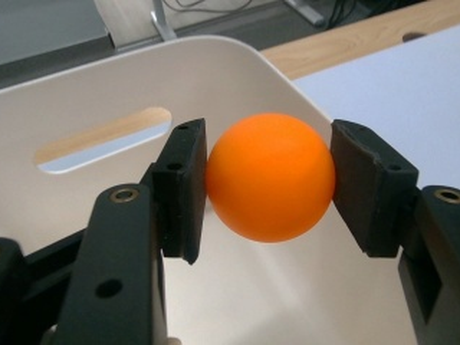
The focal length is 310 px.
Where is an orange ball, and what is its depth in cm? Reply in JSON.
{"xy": [270, 171], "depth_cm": 9.7}
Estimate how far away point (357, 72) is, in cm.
39.2
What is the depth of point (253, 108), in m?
0.181
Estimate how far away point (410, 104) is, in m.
0.355
